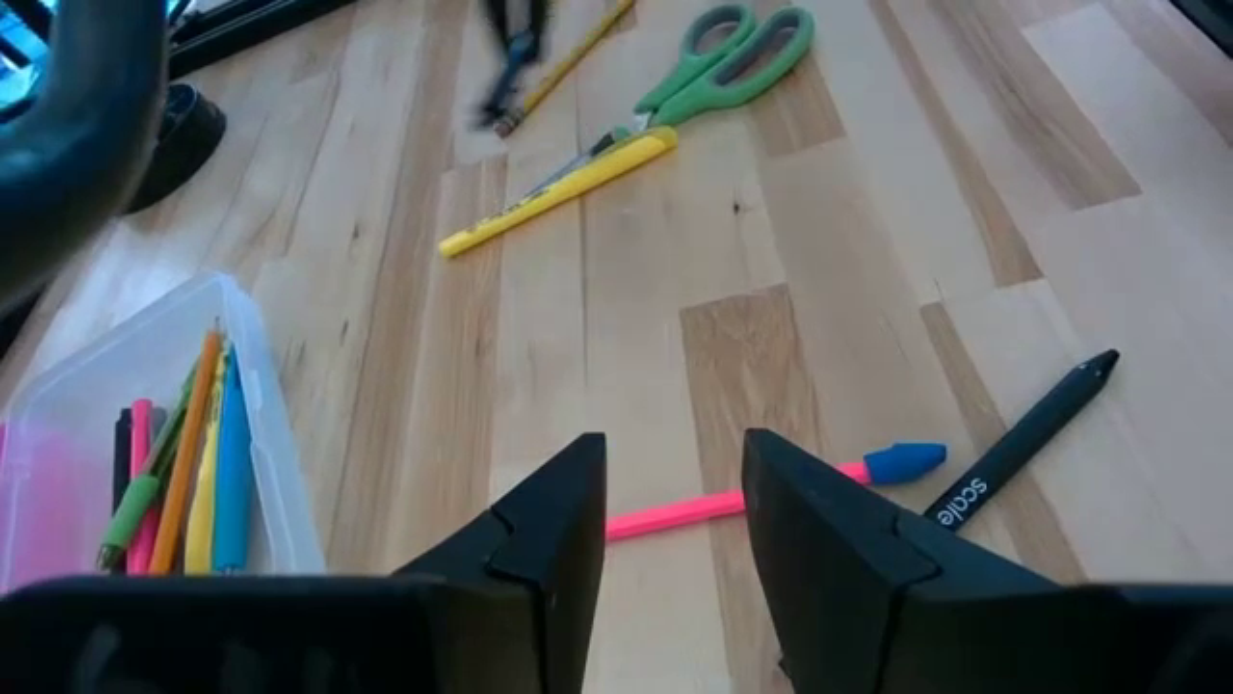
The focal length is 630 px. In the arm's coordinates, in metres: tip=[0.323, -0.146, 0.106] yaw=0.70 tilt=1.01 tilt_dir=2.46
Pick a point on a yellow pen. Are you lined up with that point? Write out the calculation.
Yellow pen: at (550, 189)
Spot straight below the gripper: (757, 615)
Error right in the image ≈ -0.078 m
Error up in the image ≈ 0.213 m
Image right, in the arm's axes = (cos(yaw), sin(yaw)) = (cos(0.70), sin(0.70)) = (0.765, 0.644)
Image up, in the arm's axes = (-sin(yaw), cos(yaw)) = (-0.644, 0.765)
Move = error right × image right + error up × image up = -0.078 × (0.765, 0.644) + 0.213 × (-0.644, 0.765) = (-0.197, 0.113) m
New position = tip + move = (0.323, -0.146) + (-0.197, 0.113) = (0.126, -0.033) m
Length of the move = √((-0.197)² + 0.113²) = 0.227 m
Lined up (within 0.02 m)? 0.227 ≥ 0.02, so no
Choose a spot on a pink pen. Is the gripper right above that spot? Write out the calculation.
Pink pen: at (723, 506)
Spot straight below the gripper: (757, 615)
Error right in the image ≈ -0.006 m
Error up in the image ≈ 0.034 m
Image right, in the arm's axes = (cos(yaw), sin(yaw)) = (cos(0.70), sin(0.70)) = (0.765, 0.644)
Image up, in the arm's axes = (-sin(yaw), cos(yaw)) = (-0.644, 0.765)
Move = error right × image right + error up × image up = -0.006 × (0.765, 0.644) + 0.034 × (-0.644, 0.765) = (-0.026, 0.022) m
New position = tip + move = (0.323, -0.146) + (-0.026, 0.022) = (0.297, -0.124) m
Length of the move = √((-0.026)² + 0.022²) = 0.034 m
Lined up (within 0.02 m)? 0.034 ≥ 0.02, so no
